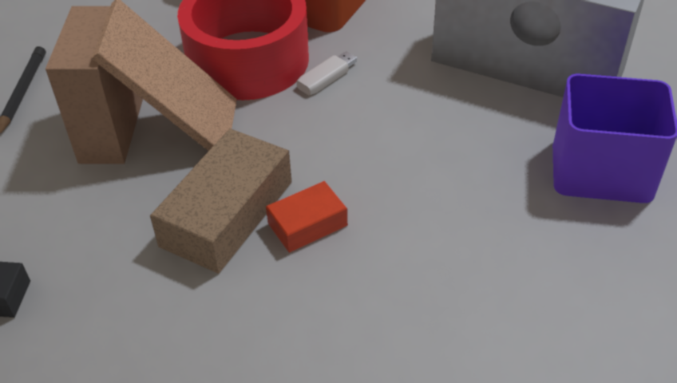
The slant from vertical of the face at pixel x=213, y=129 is 38°.
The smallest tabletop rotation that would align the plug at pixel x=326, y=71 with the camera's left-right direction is 46°.
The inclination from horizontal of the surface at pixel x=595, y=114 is 90°.
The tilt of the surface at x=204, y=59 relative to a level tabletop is 90°.
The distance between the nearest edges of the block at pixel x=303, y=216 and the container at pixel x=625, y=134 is 143 mm.
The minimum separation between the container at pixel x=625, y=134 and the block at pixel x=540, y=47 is 35 mm.
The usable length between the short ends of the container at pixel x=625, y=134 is 63 mm.
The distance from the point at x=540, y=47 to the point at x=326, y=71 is 159 mm.
